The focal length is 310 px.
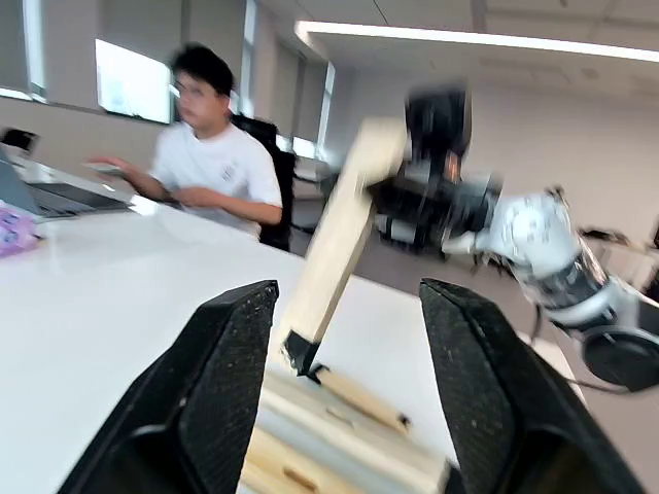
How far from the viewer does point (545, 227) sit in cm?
26.9

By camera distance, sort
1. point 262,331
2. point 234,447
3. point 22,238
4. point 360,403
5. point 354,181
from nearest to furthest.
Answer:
point 234,447, point 262,331, point 354,181, point 360,403, point 22,238

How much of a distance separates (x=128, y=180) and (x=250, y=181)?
37.8cm

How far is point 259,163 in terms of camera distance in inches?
42.55

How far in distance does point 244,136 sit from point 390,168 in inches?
38.74

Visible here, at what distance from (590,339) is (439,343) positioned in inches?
11.72

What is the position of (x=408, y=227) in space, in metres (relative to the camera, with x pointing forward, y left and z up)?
(0.265, -0.058, 0.033)

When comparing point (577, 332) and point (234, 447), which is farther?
point (577, 332)

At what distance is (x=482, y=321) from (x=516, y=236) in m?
0.246

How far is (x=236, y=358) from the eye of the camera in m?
0.070

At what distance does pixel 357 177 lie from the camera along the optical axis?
0.815 feet

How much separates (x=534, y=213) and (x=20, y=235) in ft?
2.407

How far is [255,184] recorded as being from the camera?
42.52 inches

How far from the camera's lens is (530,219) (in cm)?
27.0

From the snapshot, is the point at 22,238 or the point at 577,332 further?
the point at 22,238

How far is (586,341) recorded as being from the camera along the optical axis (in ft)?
0.979

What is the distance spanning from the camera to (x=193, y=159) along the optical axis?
41.87 inches

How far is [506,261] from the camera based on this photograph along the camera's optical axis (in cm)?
29.8

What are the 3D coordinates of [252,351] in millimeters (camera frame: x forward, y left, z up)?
(80, 23, -22)

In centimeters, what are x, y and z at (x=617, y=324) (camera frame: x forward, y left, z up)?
(28.0, -24.9, -5.2)

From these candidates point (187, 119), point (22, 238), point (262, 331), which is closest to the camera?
point (262, 331)

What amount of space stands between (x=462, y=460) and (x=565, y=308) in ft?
0.973
